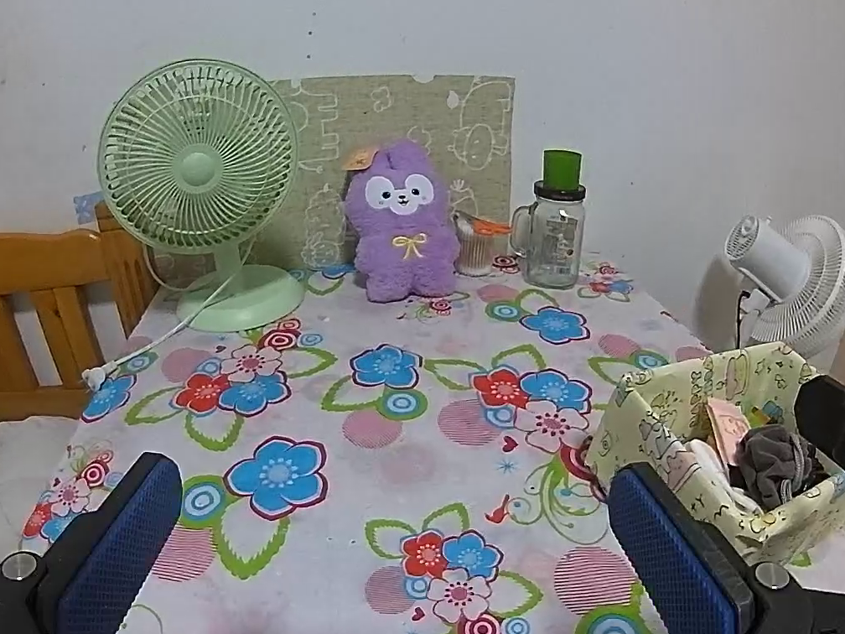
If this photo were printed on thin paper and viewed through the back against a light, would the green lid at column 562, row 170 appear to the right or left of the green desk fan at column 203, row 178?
left

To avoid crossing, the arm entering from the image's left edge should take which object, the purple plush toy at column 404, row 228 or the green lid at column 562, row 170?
the purple plush toy

